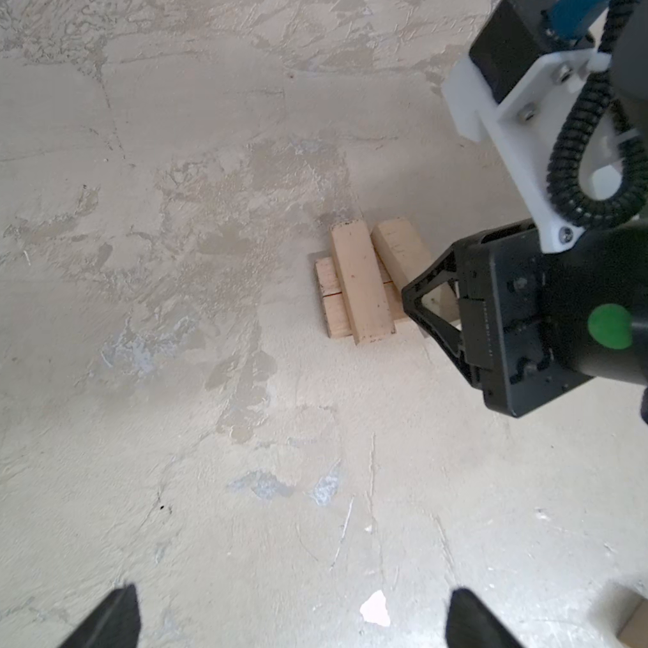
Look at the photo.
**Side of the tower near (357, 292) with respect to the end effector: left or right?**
right

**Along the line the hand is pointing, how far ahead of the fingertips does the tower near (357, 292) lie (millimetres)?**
about 190 millimetres

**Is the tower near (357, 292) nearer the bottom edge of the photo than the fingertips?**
no

